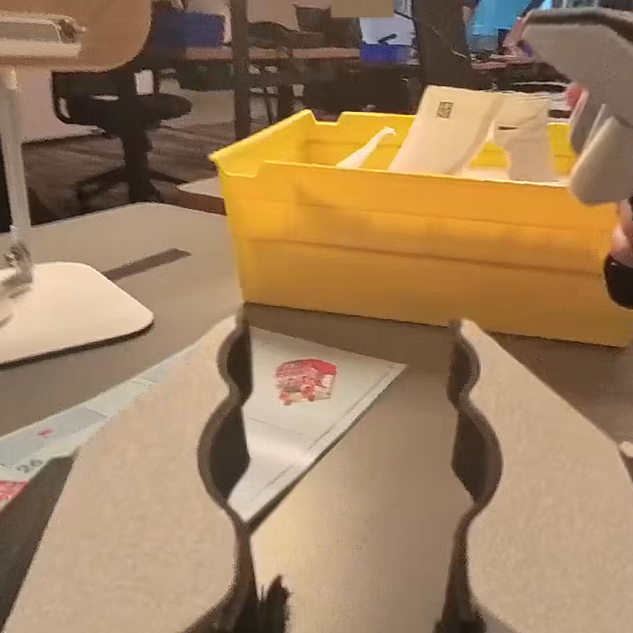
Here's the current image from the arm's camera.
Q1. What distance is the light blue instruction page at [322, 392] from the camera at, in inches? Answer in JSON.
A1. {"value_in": 13.3}

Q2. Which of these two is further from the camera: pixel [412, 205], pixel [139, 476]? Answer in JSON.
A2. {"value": "pixel [412, 205]"}

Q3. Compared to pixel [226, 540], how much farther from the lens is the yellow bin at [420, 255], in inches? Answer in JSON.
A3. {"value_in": 12.7}

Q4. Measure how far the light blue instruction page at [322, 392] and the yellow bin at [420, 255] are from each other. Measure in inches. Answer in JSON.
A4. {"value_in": 4.7}

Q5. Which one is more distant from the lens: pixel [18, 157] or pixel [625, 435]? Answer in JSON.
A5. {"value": "pixel [18, 157]"}

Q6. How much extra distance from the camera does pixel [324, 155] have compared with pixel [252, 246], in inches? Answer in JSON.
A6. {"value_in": 6.2}

